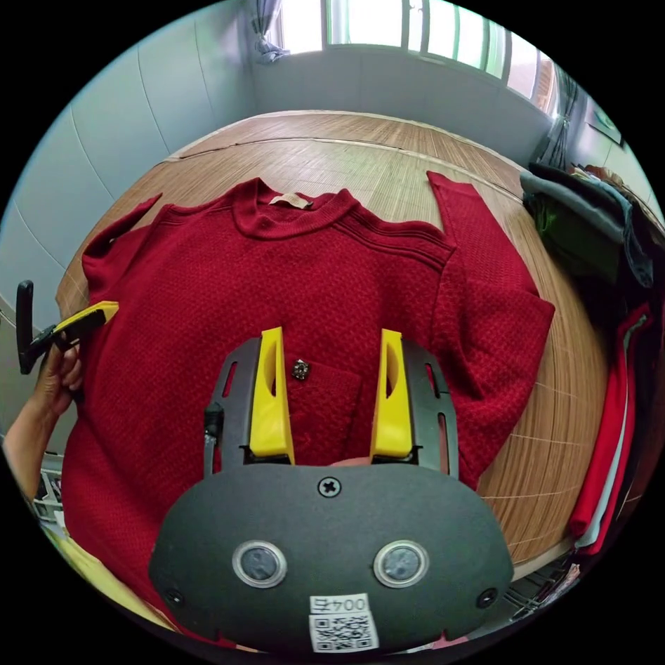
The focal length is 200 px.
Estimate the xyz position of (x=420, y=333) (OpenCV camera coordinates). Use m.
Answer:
(0.074, 0.001, 0.154)

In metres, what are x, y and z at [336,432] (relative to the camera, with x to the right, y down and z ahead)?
(0.003, 0.075, 0.137)

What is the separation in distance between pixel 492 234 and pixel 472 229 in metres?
0.038

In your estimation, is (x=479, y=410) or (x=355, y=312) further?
(x=355, y=312)

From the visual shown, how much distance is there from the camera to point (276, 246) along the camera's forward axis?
0.210m

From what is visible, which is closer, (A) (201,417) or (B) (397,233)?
(A) (201,417)

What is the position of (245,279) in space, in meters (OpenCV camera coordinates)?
(-0.093, -0.057, 0.194)

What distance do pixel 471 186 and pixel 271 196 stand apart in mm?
377

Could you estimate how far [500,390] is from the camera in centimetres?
11.8

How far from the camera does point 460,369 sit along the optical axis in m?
0.131

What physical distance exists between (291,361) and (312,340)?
0.025m

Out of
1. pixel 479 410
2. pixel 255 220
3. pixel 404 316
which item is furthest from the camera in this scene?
pixel 255 220

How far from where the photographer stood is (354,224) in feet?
0.713

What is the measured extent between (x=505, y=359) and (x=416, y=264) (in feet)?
0.403

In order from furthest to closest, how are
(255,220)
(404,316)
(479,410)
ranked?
(255,220) > (404,316) > (479,410)

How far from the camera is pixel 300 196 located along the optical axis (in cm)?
24.9

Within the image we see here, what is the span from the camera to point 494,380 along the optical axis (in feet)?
0.401

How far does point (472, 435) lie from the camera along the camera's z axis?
0.341 feet

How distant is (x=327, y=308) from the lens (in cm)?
17.8

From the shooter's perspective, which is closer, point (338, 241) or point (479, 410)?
point (479, 410)

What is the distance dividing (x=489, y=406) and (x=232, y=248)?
304mm

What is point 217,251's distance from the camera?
21.4 centimetres

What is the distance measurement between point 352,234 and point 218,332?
178 millimetres
